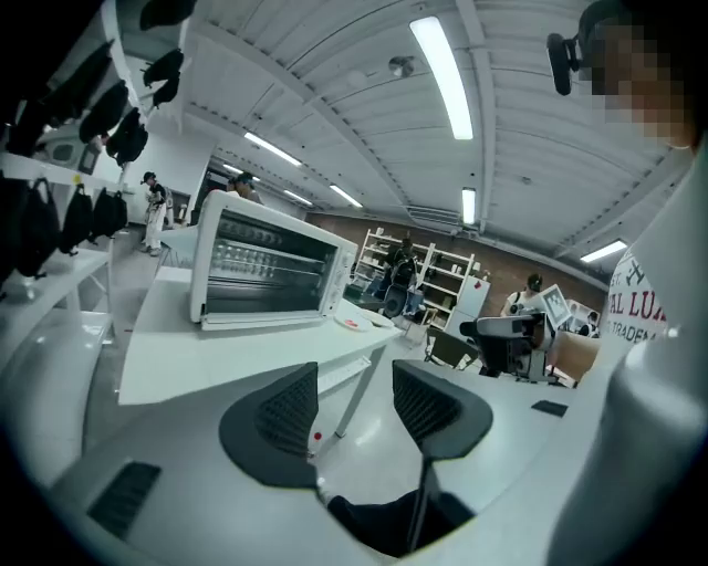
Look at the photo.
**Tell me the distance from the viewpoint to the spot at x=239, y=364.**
The spot at x=239, y=364 sits about 0.235 meters away.

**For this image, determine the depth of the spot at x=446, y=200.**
Roughly 3.241 meters.

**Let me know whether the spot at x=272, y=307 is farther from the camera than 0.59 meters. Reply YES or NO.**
NO.

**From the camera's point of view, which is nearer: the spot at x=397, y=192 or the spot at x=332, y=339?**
The spot at x=332, y=339 is nearer the lens.

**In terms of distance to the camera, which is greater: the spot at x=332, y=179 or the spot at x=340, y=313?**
Farther: the spot at x=332, y=179

